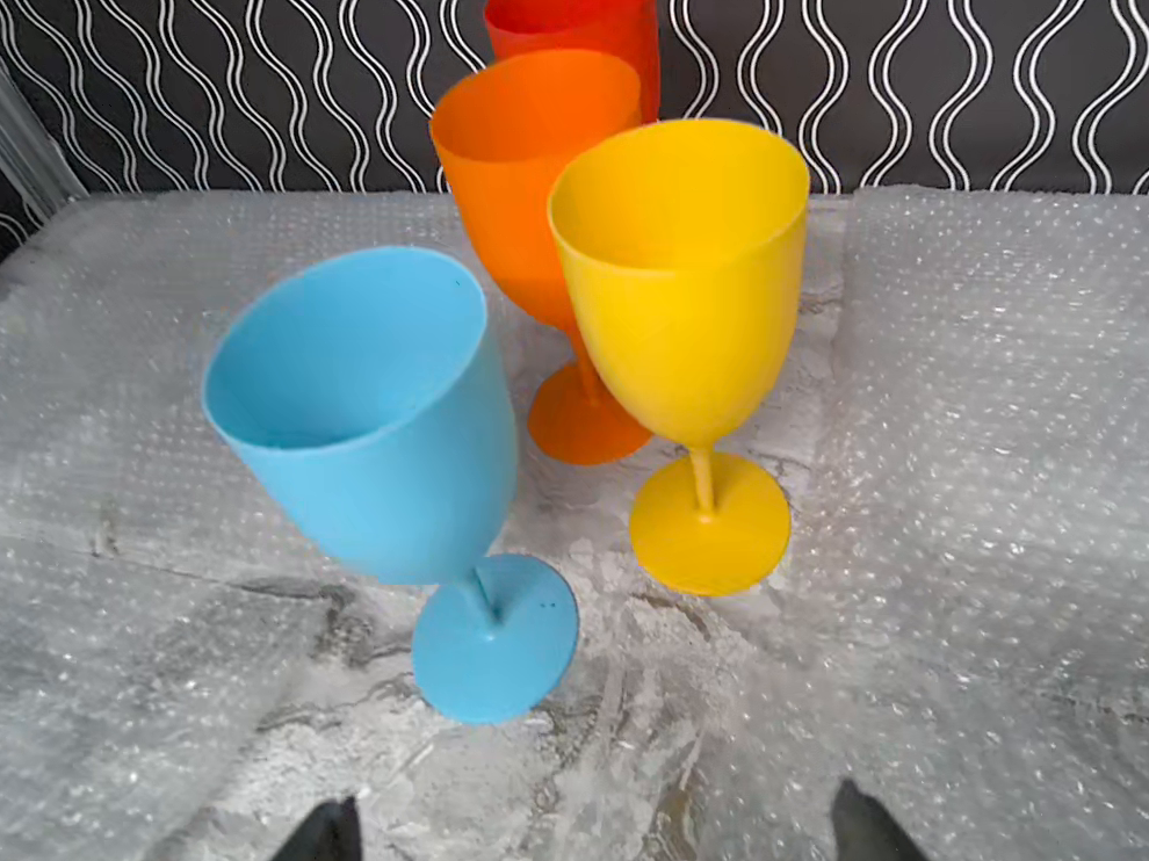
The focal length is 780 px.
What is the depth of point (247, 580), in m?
0.388
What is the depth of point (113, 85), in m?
0.666
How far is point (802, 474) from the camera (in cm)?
37.9
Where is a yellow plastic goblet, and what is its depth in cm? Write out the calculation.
Position in the image: (680, 207)
Endpoints: (657, 579), (683, 120)
Size in pixels = √((683 − 657)² + (579 − 120)²) = 460 px
Actual size ≈ 18.5 cm
Distance = focal length × actual size / size in pixels = 780 × 18.5 / 460 = 31.4 cm
